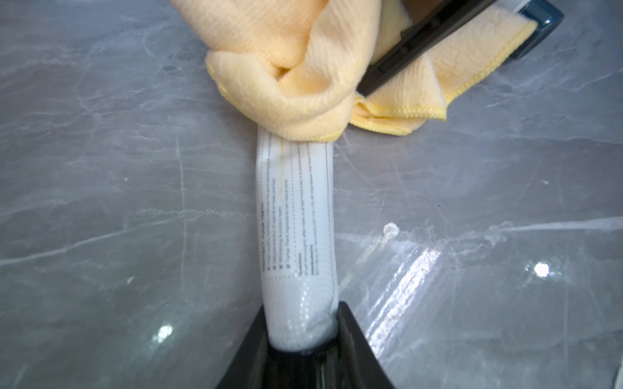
Q1. Work out where to send the fingers, relative to themselves, to reach the bunched yellow cloth near (303, 67). (in meters) Answer in a sentence.
A1. The end effector reaches the bunched yellow cloth near (303, 67) with its fingertips after moving 0.001 metres to the left, 0.090 metres up and 0.034 metres forward.

Q2. Along the tool's pointing axis, how far past the tip is the toothpaste tube near (296, 219) (meters)? Answer in a sentence.
A2. In the gripper's forward direction, the gap from the tips to the toothpaste tube near (296, 219) measures 0.014 metres.

Q3. Find the left/right offset of the toothpaste tube near (296, 219) relative to the tips of the gripper. (in meters) Answer in a sentence.
A3. Measured left/right from the fingertips, the toothpaste tube near (296, 219) sits 0.004 metres to the left.

